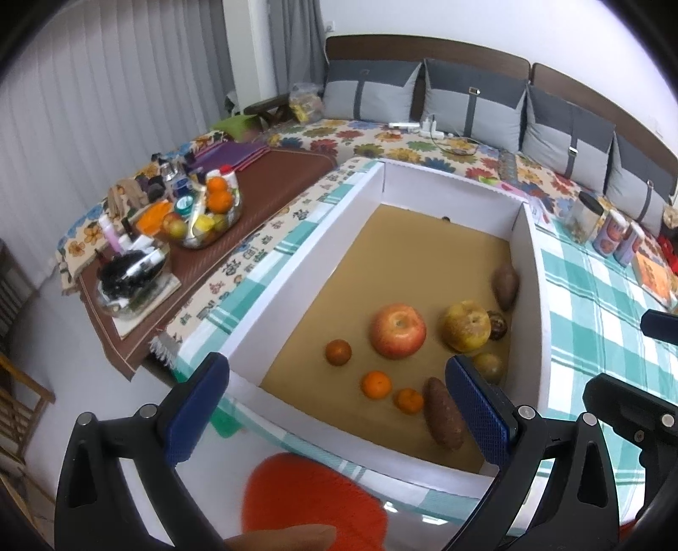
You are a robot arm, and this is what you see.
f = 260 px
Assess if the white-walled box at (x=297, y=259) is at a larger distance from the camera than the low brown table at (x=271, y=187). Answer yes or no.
no
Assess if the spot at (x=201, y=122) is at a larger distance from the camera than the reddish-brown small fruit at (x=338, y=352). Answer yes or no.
yes
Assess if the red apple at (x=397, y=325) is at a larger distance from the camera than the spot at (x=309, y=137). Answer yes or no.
no
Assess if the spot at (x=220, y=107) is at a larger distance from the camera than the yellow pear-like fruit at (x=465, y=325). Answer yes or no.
yes
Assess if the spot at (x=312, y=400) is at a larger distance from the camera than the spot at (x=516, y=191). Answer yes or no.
no
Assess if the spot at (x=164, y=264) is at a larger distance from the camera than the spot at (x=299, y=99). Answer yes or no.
no
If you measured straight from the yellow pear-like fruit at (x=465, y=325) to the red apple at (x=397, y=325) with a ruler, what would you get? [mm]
85 mm
